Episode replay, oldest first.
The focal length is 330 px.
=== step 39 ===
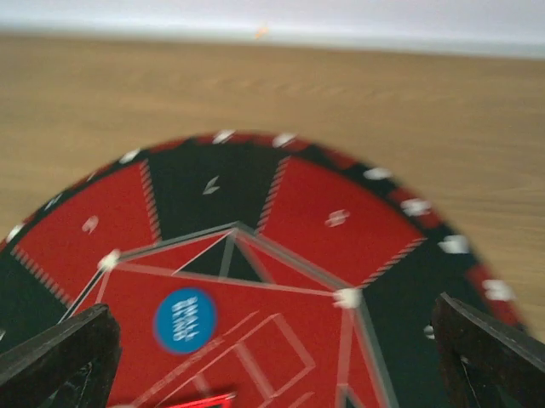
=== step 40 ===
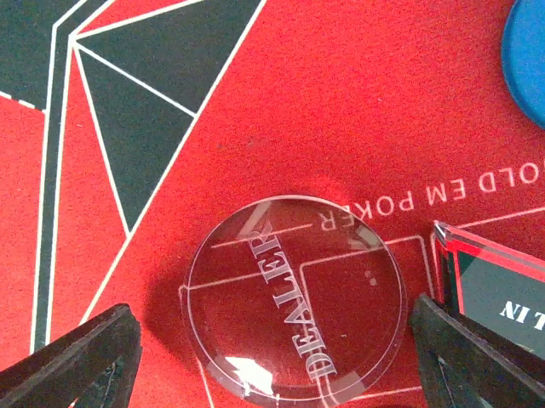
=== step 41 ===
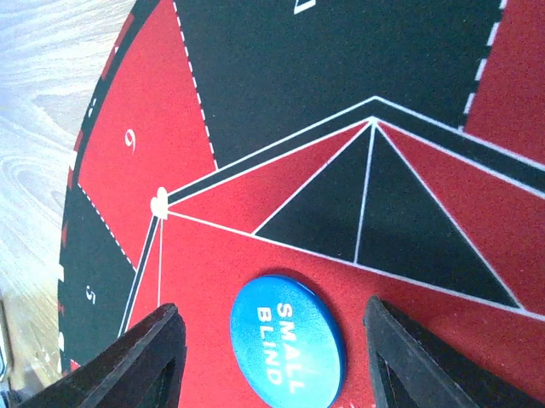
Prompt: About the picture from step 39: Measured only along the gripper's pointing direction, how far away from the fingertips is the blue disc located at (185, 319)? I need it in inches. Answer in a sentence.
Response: That'd be 4.8 in.

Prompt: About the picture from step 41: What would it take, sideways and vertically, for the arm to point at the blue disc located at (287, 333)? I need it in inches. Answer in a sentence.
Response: I'd say 0.2 in to the right and 0.6 in down.

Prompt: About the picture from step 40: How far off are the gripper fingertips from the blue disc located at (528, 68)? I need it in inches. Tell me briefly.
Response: 3.7 in in a straight line.

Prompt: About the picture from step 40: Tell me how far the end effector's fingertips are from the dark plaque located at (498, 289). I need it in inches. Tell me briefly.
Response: Estimated at 2.4 in.

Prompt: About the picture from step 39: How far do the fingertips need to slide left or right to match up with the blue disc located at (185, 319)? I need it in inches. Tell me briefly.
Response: 2.7 in to the left.

